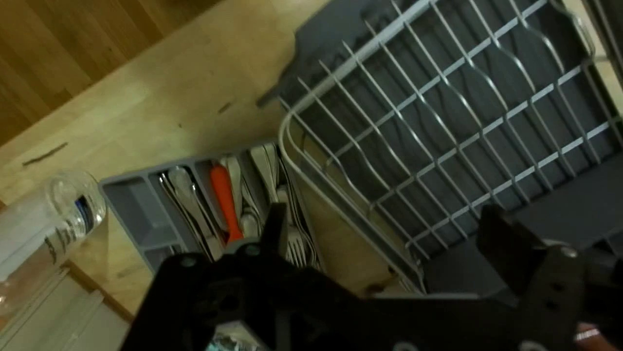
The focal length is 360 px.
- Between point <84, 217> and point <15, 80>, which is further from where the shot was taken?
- Point <15, 80> lies farther out.
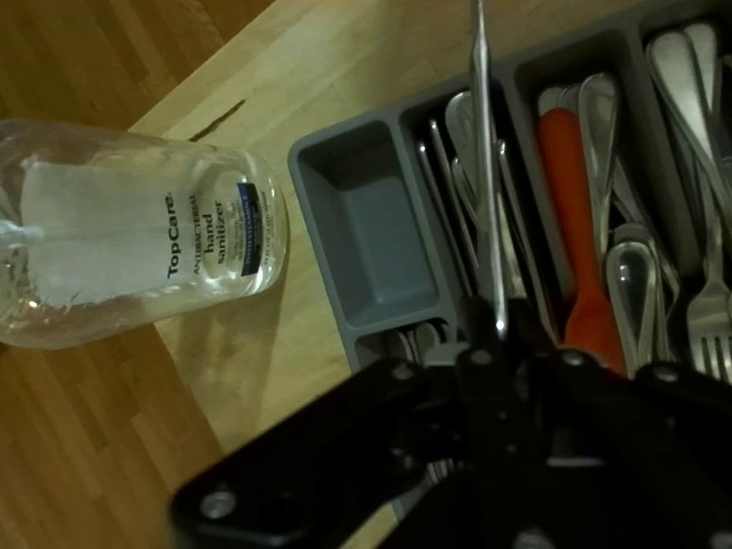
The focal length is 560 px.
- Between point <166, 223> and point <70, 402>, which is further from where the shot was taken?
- Point <70, 402> lies farther out.
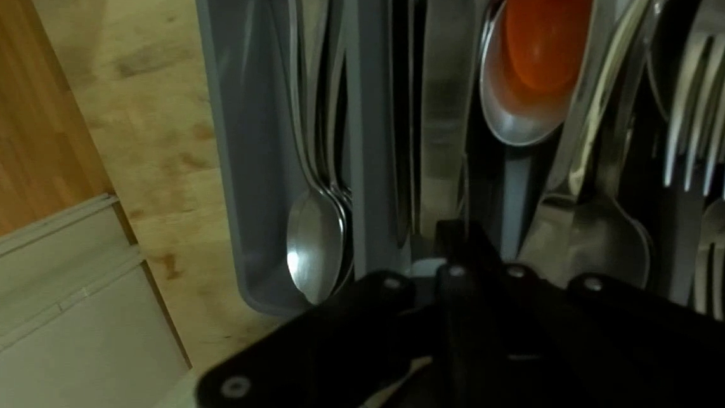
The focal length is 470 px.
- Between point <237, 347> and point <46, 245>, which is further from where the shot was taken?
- Point <46, 245> lies farther out.
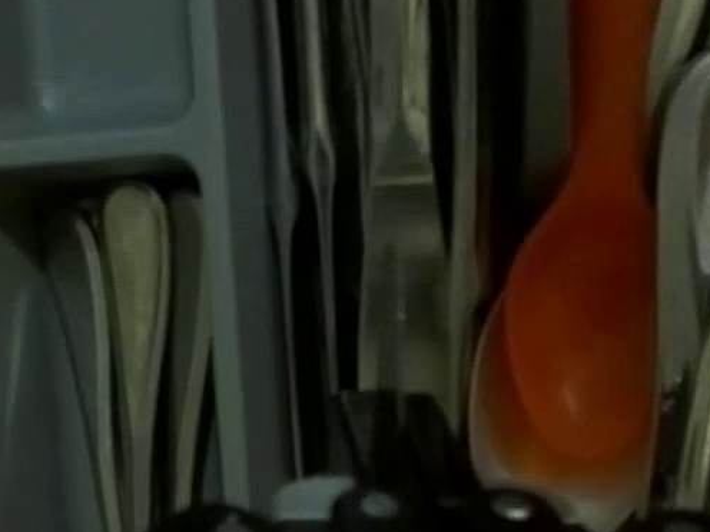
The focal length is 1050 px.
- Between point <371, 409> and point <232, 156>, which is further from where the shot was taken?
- Point <232, 156> lies farther out.
